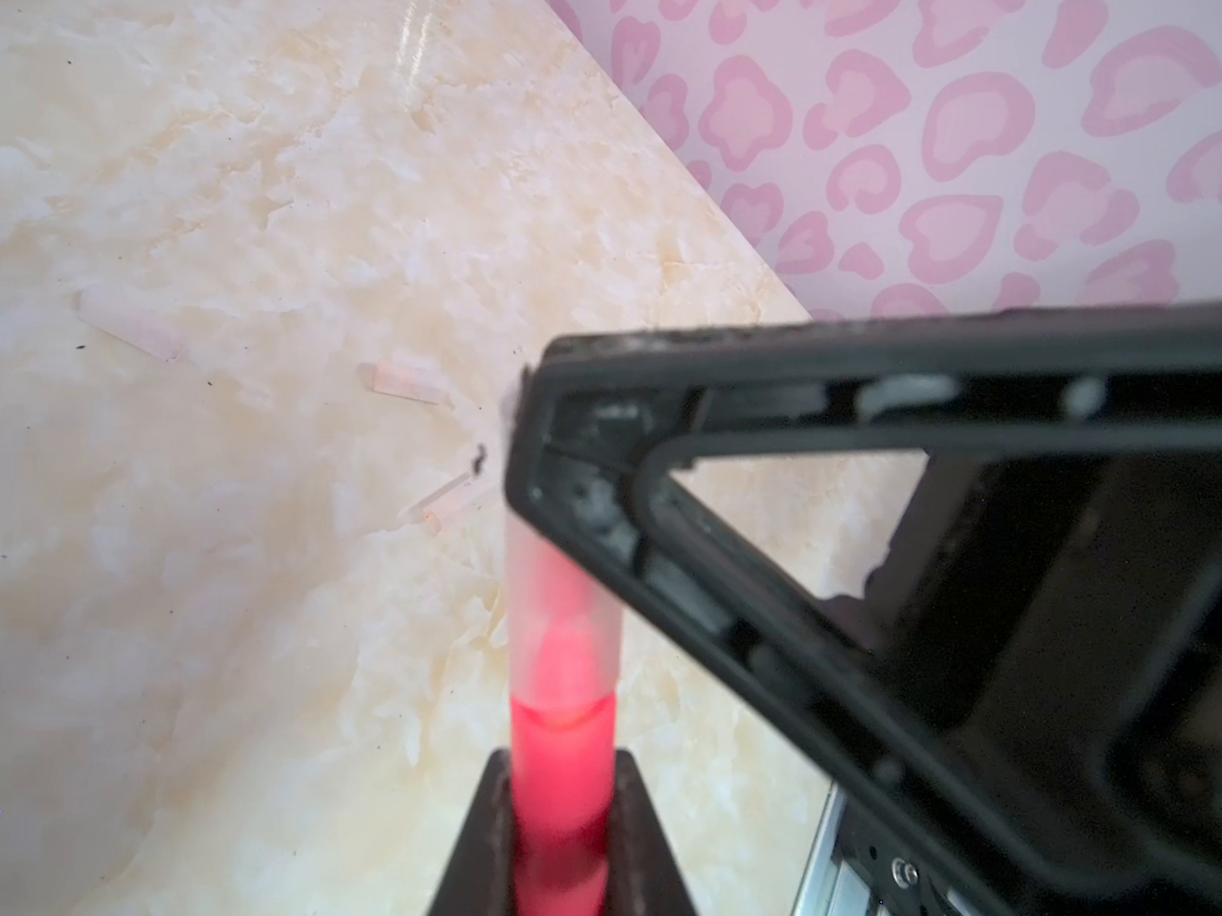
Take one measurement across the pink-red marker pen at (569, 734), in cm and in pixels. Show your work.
Actual size ≈ 1.4 cm
Endpoints: (511, 734), (615, 734)
Apparent size = 615 - 511 = 104 px
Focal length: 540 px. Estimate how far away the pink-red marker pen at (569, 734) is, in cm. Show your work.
Depth = focal length · actual size / apparent size = 540 · 1.4 / 104 = 7.3 cm
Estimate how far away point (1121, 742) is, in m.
0.051
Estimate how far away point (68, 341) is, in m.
0.222
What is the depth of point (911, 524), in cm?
8.3
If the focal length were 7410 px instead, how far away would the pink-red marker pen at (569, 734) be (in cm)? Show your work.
Depth = focal length · actual size / apparent size = 7410 · 1.4 / 104 = 99.8 cm
